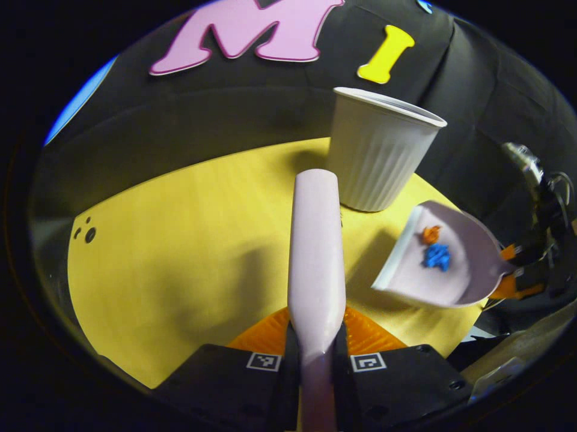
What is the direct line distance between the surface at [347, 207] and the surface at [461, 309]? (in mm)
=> 344 millimeters.
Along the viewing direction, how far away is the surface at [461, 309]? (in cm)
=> 20.6 centimeters.
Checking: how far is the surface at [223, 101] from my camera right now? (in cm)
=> 34.1 centimeters.
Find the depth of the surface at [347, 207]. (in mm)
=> 378 millimeters.
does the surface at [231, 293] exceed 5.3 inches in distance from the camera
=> Yep.
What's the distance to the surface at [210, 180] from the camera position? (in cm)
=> 42.5 centimeters.
